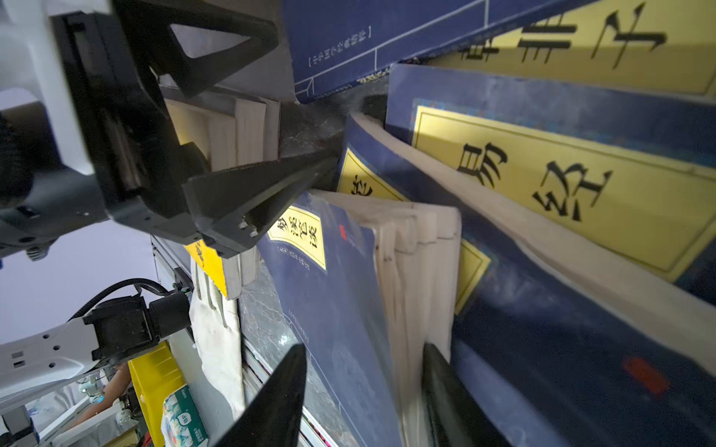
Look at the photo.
Q1. how far is the top book at (x=346, y=38) away from the gripper tips
Reply in plain English.
A1. Approximately 13.8 centimeters.

Q2. How far must the end effector travel sideways and vertically to aim directly at the yellow label at (x=632, y=199)? Reply in plain English.
A2. Move the gripper 7.8 centimeters to the right and 6.0 centimeters up.

